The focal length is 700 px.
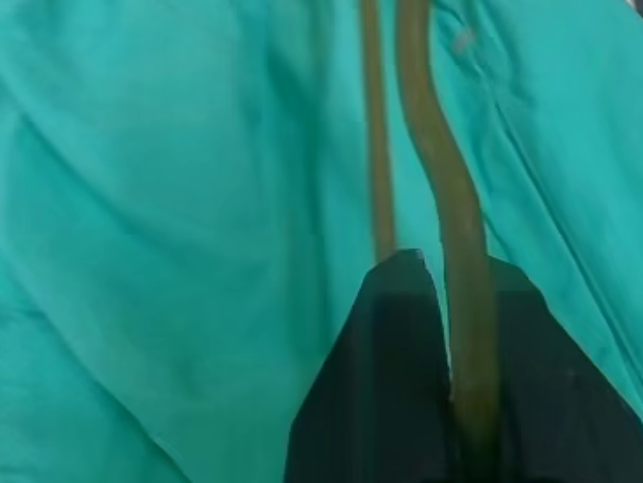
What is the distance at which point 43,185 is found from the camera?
0.179 m

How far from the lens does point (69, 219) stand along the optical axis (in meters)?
0.178

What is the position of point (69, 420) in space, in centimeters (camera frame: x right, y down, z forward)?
(-6.0, 4.3, 17.4)

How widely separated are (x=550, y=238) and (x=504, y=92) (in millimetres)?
45

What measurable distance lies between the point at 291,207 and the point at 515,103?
6.9 cm

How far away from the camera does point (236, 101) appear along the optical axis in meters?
0.194

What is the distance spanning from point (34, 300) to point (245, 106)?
0.074 metres

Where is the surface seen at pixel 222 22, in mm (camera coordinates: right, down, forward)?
(-29, -65, 205)

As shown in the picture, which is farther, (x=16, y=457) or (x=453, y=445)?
(x=16, y=457)

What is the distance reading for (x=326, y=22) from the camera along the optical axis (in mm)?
202

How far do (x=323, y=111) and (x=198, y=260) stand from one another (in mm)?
53

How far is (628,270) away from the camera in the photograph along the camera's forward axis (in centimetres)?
17.2

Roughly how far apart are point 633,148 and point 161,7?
0.457 ft

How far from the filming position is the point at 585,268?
0.572ft

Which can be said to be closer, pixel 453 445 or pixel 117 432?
pixel 453 445

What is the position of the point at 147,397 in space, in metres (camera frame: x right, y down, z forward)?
(-0.041, 0.037, 0.168)

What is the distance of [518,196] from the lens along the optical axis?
0.185m

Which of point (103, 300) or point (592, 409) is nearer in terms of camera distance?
point (592, 409)

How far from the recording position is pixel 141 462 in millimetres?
171

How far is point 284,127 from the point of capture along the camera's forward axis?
0.648 ft

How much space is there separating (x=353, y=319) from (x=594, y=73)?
14.1 cm
